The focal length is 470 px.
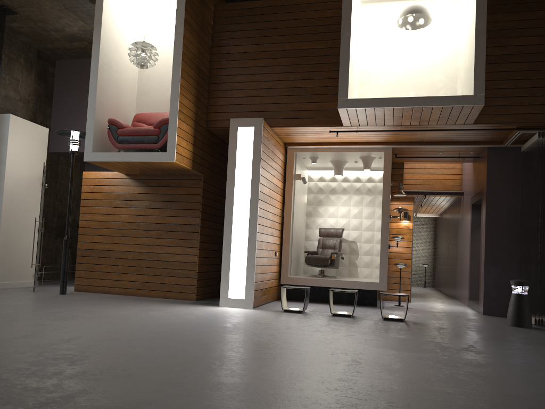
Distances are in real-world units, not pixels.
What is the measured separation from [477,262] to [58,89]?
10.0 metres

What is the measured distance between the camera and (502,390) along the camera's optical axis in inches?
130

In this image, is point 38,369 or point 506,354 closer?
point 38,369

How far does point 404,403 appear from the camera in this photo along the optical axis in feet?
9.49

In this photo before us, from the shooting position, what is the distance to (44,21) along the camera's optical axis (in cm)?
897

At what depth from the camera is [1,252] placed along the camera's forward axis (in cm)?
857

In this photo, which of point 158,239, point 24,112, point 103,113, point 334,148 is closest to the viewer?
point 103,113

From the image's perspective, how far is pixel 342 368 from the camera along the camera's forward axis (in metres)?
3.72

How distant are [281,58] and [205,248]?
360 cm

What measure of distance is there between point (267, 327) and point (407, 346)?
64.7 inches

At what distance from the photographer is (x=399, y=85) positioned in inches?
332

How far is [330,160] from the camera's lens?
9863mm

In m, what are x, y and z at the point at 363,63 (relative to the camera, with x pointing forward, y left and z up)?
(8.61, -1.67, 3.01)

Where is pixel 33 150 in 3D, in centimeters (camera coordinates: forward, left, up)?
(925, 468, 151)

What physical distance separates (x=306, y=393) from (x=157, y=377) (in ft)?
3.32

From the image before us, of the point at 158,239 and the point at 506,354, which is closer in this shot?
the point at 506,354

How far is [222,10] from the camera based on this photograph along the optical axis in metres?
8.51

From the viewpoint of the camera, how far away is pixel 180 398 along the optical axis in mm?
2758

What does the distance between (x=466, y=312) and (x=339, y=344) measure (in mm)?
4835

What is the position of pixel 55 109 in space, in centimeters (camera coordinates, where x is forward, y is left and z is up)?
(1075, 496, 270)

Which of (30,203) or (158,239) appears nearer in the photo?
(158,239)

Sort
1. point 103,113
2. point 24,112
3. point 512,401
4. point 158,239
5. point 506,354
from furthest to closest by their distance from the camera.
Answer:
point 24,112
point 158,239
point 103,113
point 506,354
point 512,401

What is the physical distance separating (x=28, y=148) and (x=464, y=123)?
7910mm
